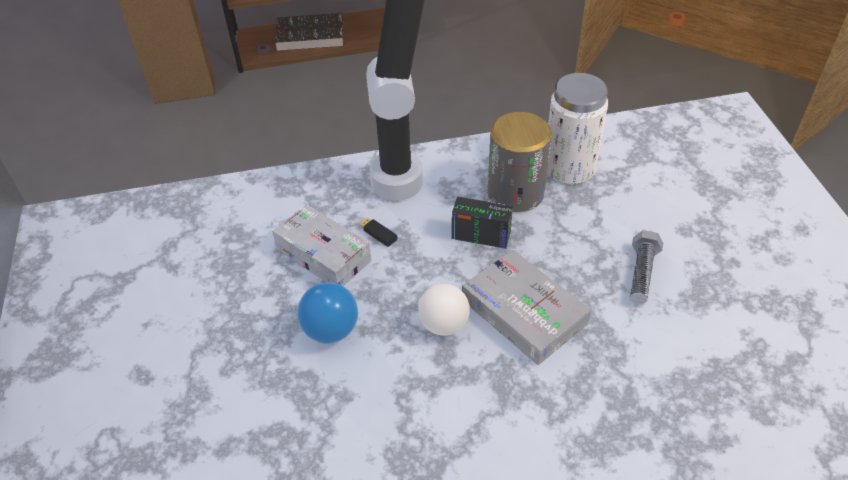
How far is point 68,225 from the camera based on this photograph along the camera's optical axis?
0.998m

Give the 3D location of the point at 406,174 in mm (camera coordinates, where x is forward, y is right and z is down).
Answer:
(994, -22, -84)

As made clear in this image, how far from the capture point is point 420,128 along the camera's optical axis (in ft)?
7.914

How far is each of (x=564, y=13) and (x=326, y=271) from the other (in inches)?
86.52

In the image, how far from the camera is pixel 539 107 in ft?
8.091

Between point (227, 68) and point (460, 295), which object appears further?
point (227, 68)

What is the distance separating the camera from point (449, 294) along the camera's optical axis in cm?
83.6

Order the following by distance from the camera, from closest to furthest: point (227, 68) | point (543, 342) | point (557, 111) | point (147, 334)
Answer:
point (543, 342) → point (147, 334) → point (557, 111) → point (227, 68)

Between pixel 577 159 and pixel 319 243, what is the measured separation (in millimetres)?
343

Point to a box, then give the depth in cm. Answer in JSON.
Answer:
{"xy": [481, 222], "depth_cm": 92.8}

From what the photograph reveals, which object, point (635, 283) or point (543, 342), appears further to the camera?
point (635, 283)

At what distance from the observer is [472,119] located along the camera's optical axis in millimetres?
2435

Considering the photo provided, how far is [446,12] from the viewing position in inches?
112.19

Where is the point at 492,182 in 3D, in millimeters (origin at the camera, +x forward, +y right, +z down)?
(975, 86, -72)

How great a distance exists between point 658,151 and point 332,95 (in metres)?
1.636

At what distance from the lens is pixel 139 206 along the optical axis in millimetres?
1017

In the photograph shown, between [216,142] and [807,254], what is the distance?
1.856 meters

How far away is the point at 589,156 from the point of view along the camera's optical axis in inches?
38.85
